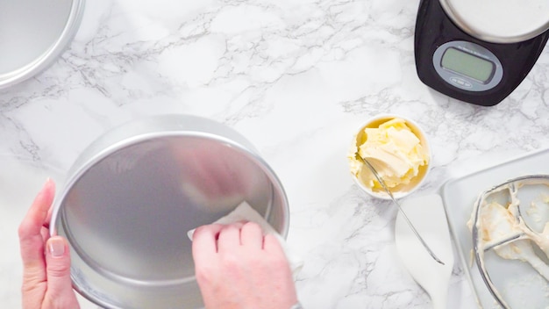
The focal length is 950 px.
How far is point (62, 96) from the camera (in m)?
1.034
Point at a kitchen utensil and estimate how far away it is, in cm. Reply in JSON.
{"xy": [401, 211], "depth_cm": 102.5}
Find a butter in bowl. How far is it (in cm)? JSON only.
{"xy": [389, 155], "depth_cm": 97.9}
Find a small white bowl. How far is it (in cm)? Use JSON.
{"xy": [402, 187], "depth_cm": 101.5}
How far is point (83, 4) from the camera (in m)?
1.018
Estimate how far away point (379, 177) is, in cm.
100.1
